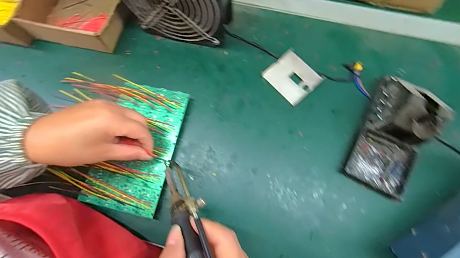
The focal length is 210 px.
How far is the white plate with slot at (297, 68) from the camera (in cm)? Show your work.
Edges: (273, 62), (308, 94)
Actual size: about 7.3 cm
Size in pixels = sqrt((308 - 273)^2 + (94 - 62)^2) = 47 px
Depth = focal length * actual size / size in pixels = 210 * 7.3 / 47 = 32.6 cm
